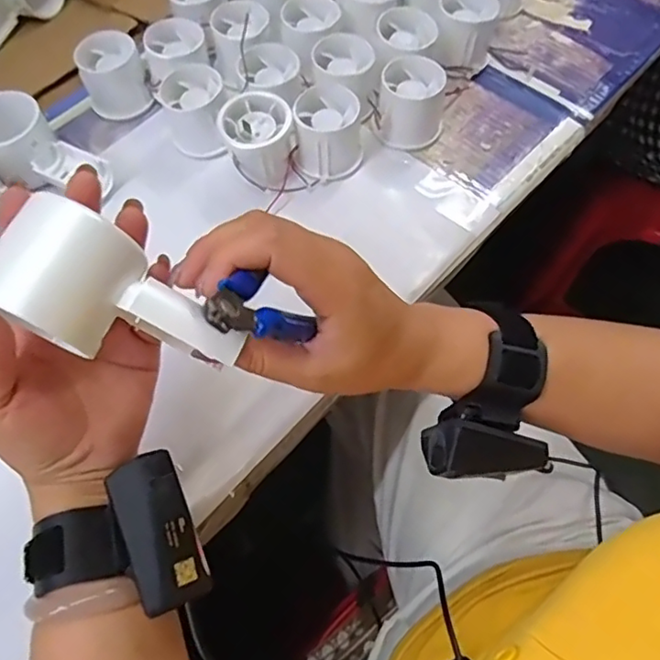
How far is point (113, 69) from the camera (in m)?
0.48
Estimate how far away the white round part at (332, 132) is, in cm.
46.4
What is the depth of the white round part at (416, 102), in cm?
47.8
